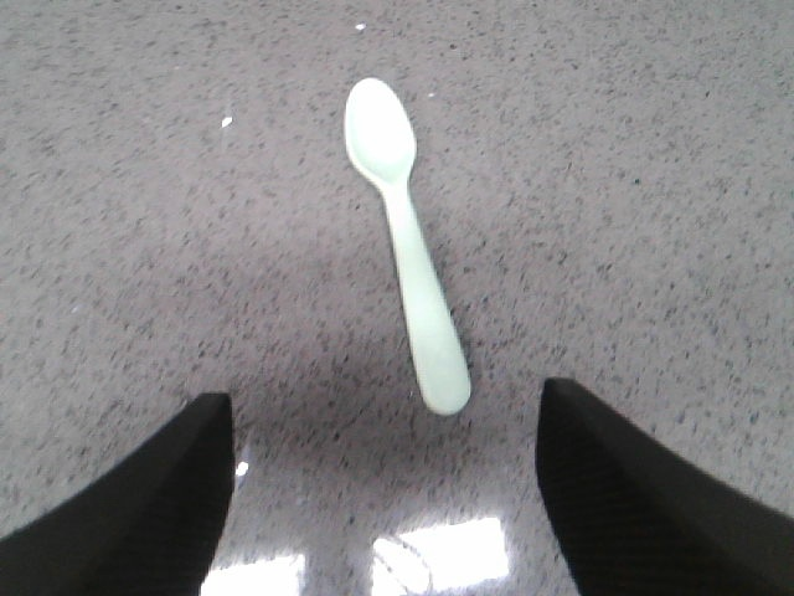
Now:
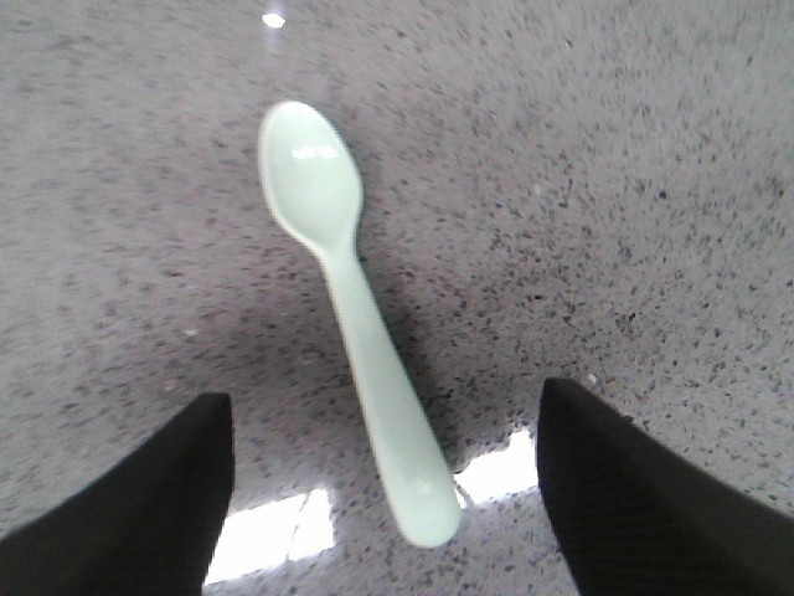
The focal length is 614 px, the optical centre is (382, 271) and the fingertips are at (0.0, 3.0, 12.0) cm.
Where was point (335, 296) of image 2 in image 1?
[390, 217]
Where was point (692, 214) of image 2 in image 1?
[659, 198]
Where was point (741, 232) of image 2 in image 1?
[694, 215]
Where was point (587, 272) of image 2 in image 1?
[578, 230]
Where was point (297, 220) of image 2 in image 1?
[367, 161]
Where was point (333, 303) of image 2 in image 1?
[388, 223]
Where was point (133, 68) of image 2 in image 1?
[254, 47]
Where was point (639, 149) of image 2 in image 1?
[622, 147]
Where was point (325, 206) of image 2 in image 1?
[389, 154]
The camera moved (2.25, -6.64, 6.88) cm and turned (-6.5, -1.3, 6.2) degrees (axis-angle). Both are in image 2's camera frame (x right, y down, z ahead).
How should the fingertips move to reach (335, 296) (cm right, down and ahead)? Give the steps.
Match in image 1: (390, 217)
Lens distortion: small
Without the rotation = (390, 217) rotated by (6.5, 1.3, -6.2) degrees = (394, 145)
Disparity in y = 145 - 296 = -151 px
Pixels from centre = 145 - 271 = -126 px
Depth = (focal length * move down - pixels from centre * move ahead) / disparity = (614 * (-6.64) - (-126) * 6.88) / (-151) = (-4076.96 - (-866.88)) / (-151) = -3210.08 / (-151) = 21.3 cm
Right of the camera = (x - centre x) * depth / focal length = (335 - 382) * 21.3 / 614 = -1.6 cm
Down from the camera = (y - centre y) * depth / focal length = (296 - 271) * 21.3 / 614 = 0.9 cm
From the fingertips = (right, down, depth) - fingertips = (-1.6, 0.9, 21.3) - (0.0, 3.0, 12.0) = (-1.6, -2.1, 9.3) cm
Is that point where the fingertips would close? no
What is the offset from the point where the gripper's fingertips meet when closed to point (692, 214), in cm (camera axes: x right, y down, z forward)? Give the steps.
Match in image 1: (659, 198)
Lens distortion: small
Without the rotation = (659, 198) rotated by (6.5, 1.3, -6.2) degrees = (669, 93)
Disparity in y = 93 - 214 = -121 px
Pixels from centre = 93 - 271 = -178 px
Depth = (focal length * move down - pixels from centre * move ahead) / disparity = (614 * (-6.64) - (-178) * 6.88) / (-121) = (-4076.96 - (-1224.64)) / (-121) = -2852.32 / (-121) = 23.6 cm
Right of the camera = (x - centre x) * depth / focal length = (692 - 382) * 23.6 / 614 = 11.9 cm
Down from the camera = (y - centre y) * depth / focal length = (214 - 271) * 23.6 / 614 = -2.2 cm
From the fingertips = (right, down, depth) - fingertips = (11.9, -2.2, 23.6) - (0.0, 3.0, 12.0) = (11.9, -5.2, 11.6) cm
Is that point where the fingertips would close? no
